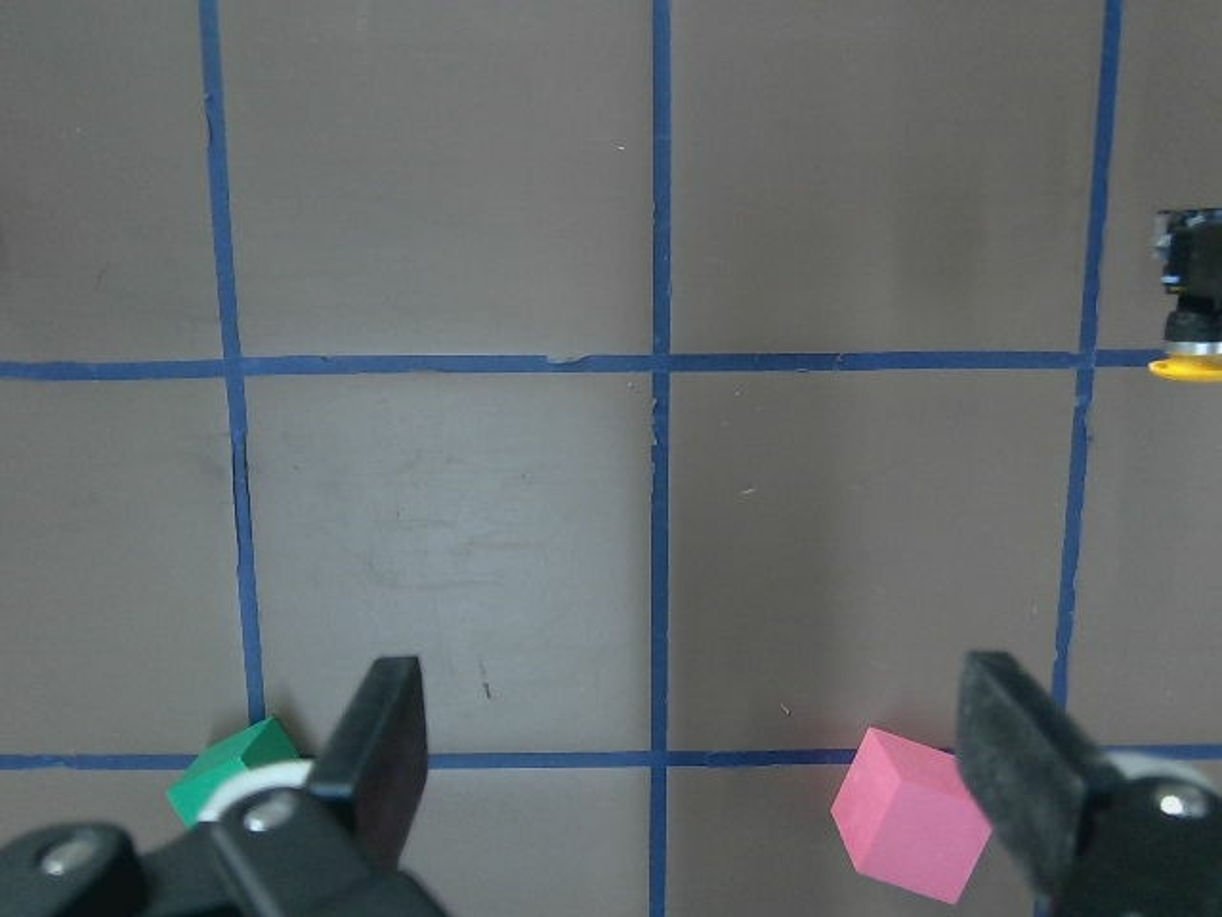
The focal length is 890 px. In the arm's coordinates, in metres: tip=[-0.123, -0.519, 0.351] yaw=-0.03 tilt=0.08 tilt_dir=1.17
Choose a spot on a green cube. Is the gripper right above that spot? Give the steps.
Green cube: pixel (264, 744)
Going straight down, the gripper lands at: (644, 440)
Gap right in the picture ≈ -0.219 m
Gap up in the picture ≈ -0.169 m
Picture right, in the arm's axes = (cos(yaw), sin(yaw)) = (cos(-0.03), sin(-0.03)) = (1.000, -0.030)
Picture up, in the arm's axes = (-sin(yaw), cos(yaw)) = (0.030, 1.000)
Move = gap right × picture right + gap up × picture up = -0.219 × (1.000, -0.030) + (-0.169) × (0.030, 1.000) = (-0.224, -0.162) m
New position = tip + move = (-0.123, -0.519) + (-0.224, -0.162) = (-0.347, -0.681) m
Length of the move = √((-0.224)² + (-0.162)²) = 0.276 m
Lined up (within 0.02 m)? 0.276 ≥ 0.02, so no
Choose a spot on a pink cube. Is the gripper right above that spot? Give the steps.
Pink cube: pixel (913, 830)
Going straight down, the gripper lands at: (644, 440)
Gap right in the picture ≈ 0.138 m
Gap up in the picture ≈ -0.203 m
Picture right, in the arm's axes = (cos(yaw), sin(yaw)) = (cos(-0.03), sin(-0.03)) = (1.000, -0.030)
Picture up, in the arm's axes = (-sin(yaw), cos(yaw)) = (0.030, 1.000)
Move = gap right × picture right + gap up × picture up = 0.138 × (1.000, -0.030) + (-0.203) × (0.030, 1.000) = (0.132, -0.207) m
New position = tip + move = (-0.123, -0.519) + (0.132, -0.207) = (0.009, -0.726) m
Length of the move = √(0.132² + (-0.207)²) = 0.246 m
Lined up (within 0.02 m)? 0.246 ≥ 0.02, so no
